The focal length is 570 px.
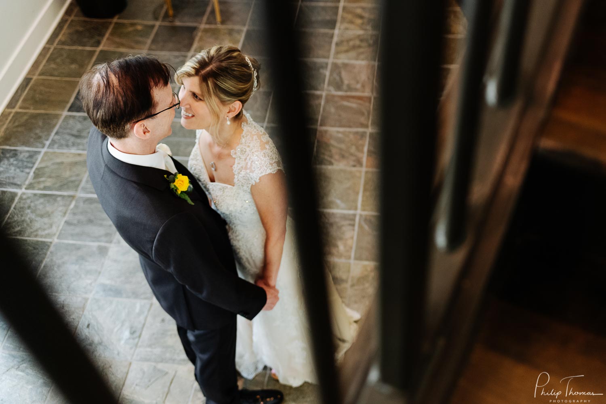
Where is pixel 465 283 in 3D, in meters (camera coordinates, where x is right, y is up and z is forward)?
(0.35, -0.17, 1.23)

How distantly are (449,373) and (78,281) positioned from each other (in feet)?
8.92

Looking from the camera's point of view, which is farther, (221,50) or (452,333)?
(221,50)

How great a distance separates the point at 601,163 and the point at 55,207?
3264mm

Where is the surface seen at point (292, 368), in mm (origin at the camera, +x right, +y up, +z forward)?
(-49, -793, 2736)

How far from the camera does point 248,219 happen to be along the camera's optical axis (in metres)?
2.11

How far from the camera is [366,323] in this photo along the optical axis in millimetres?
1163

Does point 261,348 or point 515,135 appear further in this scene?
point 261,348

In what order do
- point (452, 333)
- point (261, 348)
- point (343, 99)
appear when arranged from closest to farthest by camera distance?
point (452, 333) < point (261, 348) < point (343, 99)

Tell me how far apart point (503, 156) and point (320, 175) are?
104 centimetres

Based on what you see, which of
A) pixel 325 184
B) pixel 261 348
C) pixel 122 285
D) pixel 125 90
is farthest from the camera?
pixel 122 285

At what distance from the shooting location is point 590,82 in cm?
148

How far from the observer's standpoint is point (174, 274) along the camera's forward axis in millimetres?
1812

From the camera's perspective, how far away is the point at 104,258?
3400 millimetres

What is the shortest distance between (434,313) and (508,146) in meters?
0.46

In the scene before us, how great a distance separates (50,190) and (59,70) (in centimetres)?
125

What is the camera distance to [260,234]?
7.16ft

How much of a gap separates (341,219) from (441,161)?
6.85ft

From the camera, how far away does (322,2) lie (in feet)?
19.0

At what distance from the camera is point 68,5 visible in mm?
5059

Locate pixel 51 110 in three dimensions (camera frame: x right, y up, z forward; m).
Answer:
(-1.83, 0.66, 4.19)

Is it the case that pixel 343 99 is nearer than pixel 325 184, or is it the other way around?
pixel 325 184

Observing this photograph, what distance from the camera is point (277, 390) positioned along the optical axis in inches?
109
